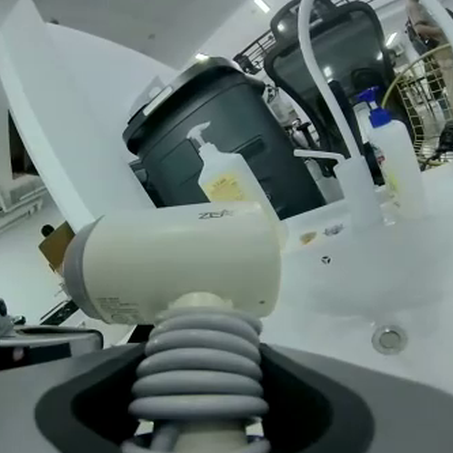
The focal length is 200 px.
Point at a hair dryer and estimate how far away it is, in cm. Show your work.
Position in the image: (178, 265)
Edge pixels: (168, 208), (174, 300)
Size in pixels = √((174 - 168)² + (300 - 208)²) = 92 px
Real size ≈ 5.1 cm
Depth = focal length · real size / size in pixels = 200 · 5.1 / 92 = 11.1 cm
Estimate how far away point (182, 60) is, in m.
4.095
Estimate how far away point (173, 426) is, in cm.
6.7
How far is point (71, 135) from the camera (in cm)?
61.5
